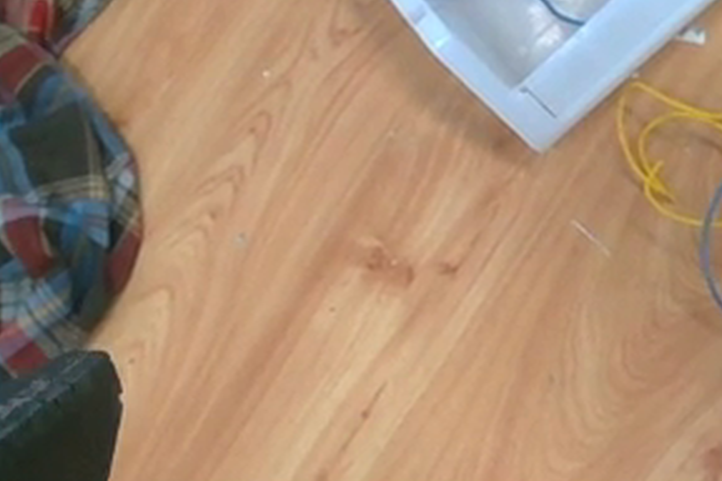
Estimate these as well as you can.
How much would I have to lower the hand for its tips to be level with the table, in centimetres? 30.7
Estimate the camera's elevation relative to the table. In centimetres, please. 44.5
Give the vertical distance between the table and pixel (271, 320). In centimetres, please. 0.0
